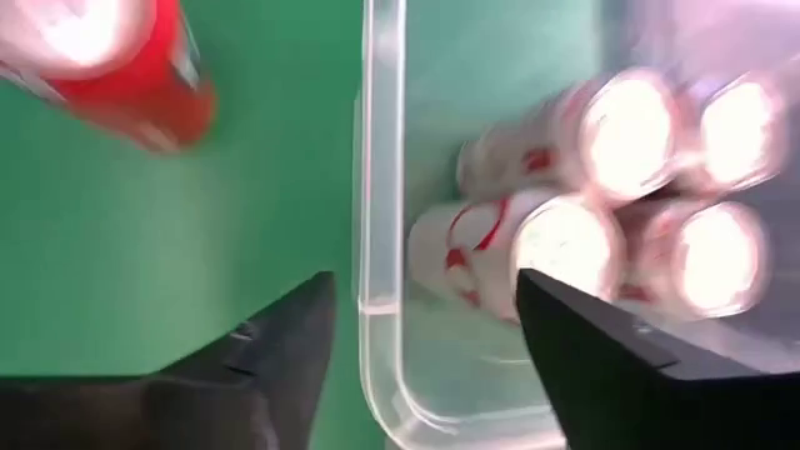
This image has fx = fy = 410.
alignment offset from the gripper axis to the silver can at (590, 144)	right by 7.0 centimetres and up by 2.8 centimetres
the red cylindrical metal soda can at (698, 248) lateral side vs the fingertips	right
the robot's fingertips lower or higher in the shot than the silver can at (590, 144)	lower
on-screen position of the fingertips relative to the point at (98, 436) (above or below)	above
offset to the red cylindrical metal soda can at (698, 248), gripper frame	right by 13.2 centimetres, down by 2.1 centimetres and forward by 8.0 centimetres
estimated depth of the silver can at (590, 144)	17.0 centimetres
